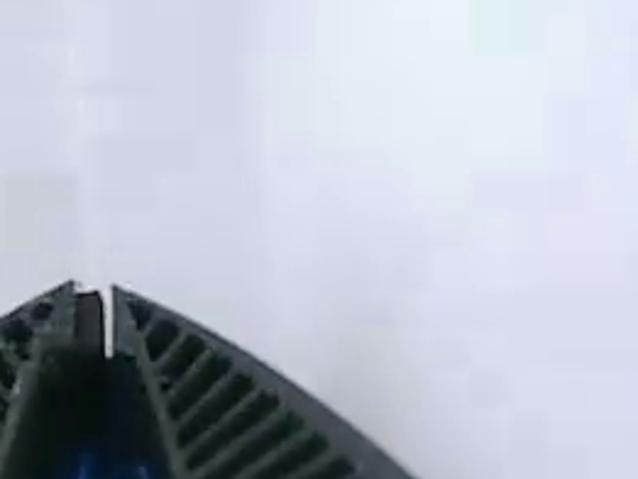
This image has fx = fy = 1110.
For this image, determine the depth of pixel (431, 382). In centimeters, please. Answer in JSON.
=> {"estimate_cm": 83.0}
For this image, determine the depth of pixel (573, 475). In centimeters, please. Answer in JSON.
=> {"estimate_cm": 69.3}
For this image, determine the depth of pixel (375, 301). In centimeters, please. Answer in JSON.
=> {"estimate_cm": 88.6}
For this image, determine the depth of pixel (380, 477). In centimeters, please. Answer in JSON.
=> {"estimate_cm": 9.9}
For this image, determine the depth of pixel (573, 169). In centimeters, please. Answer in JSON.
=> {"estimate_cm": 64.5}
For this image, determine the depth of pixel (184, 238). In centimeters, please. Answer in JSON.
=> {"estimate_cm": 117.1}
